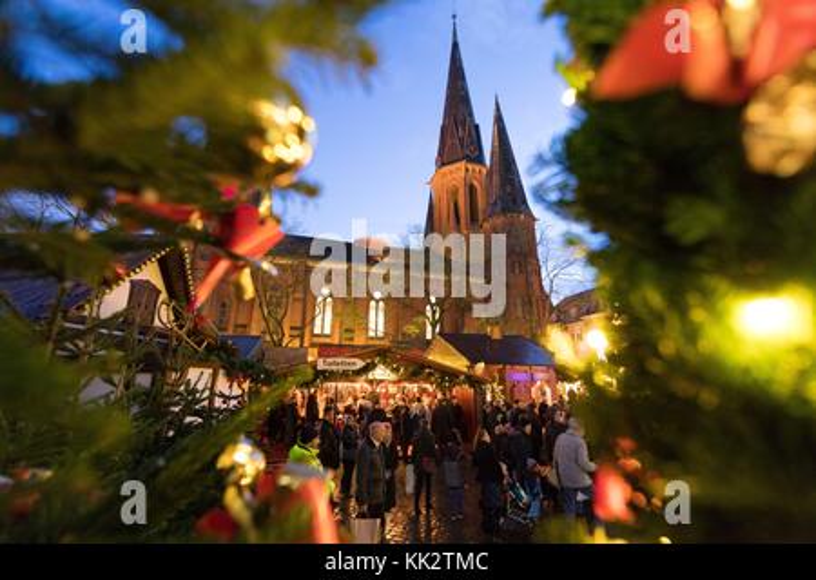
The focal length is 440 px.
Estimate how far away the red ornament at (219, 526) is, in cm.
109.6
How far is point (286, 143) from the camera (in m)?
1.006
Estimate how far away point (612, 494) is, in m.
1.470
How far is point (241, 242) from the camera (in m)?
1.229
